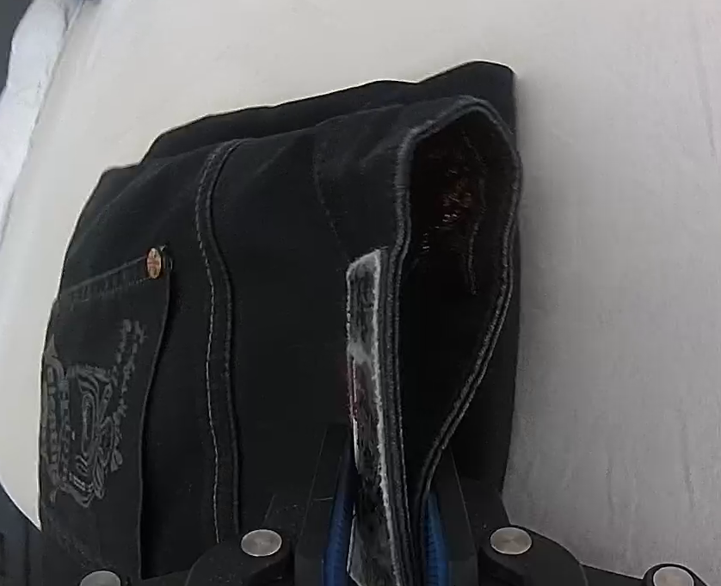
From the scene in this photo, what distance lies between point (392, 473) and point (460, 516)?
0.016 m

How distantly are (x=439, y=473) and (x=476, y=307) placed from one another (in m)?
0.039

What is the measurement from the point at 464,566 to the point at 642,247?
0.257 feet

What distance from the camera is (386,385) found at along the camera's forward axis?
0.319 feet

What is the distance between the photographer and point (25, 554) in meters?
1.453

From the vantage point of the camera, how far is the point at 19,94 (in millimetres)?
1002

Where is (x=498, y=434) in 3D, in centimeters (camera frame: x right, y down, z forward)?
(3.1, 3.2, 11.5)

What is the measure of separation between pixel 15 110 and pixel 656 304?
1325mm

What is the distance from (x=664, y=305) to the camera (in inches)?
3.89

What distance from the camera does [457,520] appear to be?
8.1 centimetres

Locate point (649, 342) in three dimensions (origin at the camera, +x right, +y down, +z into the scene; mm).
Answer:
(61, 10, 99)

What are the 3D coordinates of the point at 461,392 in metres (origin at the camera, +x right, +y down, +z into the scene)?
(0.021, 0.021, 0.107)

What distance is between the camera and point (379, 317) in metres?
0.100

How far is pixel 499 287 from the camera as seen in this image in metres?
0.115

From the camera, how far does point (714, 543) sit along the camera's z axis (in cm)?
7.8

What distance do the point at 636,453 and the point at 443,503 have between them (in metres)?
0.043

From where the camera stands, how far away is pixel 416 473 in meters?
0.096

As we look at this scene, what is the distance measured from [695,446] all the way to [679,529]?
17 mm
